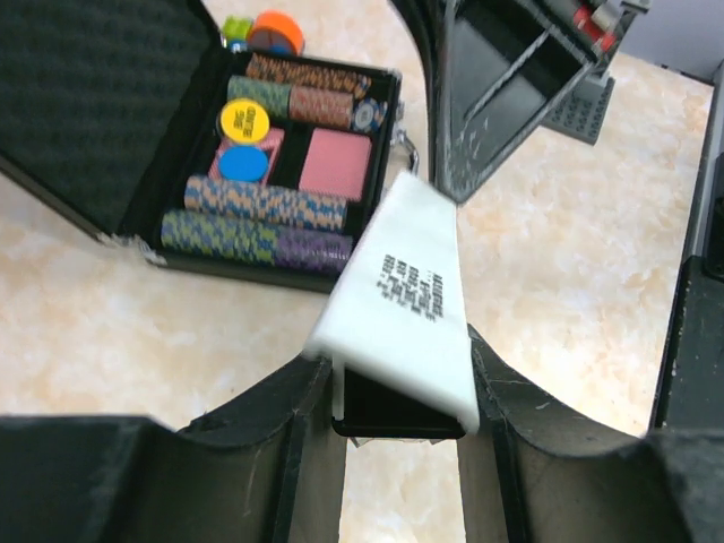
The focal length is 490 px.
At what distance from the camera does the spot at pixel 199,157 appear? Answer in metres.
0.52m
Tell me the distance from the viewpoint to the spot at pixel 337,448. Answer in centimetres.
11cm
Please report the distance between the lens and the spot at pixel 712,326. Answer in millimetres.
467mm
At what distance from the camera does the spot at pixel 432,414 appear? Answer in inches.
4in
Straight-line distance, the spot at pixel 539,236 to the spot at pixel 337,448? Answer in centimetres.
46cm
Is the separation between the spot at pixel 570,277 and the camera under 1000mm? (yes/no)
yes
